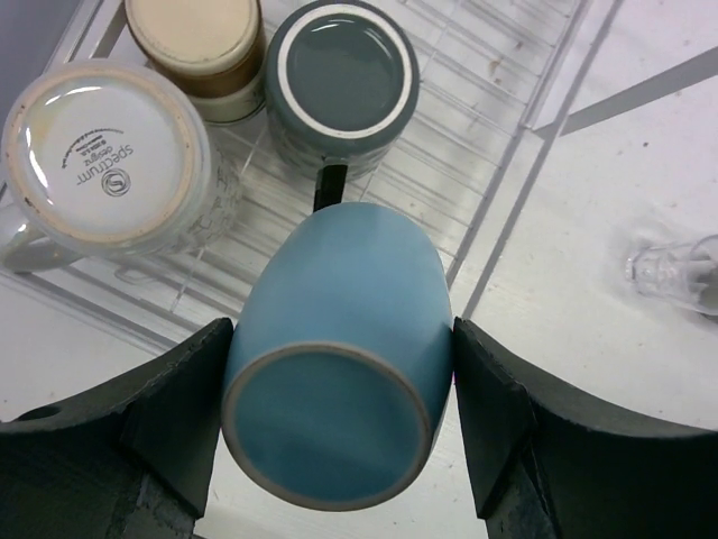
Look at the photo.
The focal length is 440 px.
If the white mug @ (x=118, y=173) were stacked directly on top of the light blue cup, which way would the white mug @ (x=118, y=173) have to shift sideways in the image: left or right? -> Right
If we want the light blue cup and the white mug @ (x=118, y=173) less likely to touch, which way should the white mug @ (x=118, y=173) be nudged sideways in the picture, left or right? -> Left
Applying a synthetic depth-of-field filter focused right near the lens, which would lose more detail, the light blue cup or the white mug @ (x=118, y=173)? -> The white mug
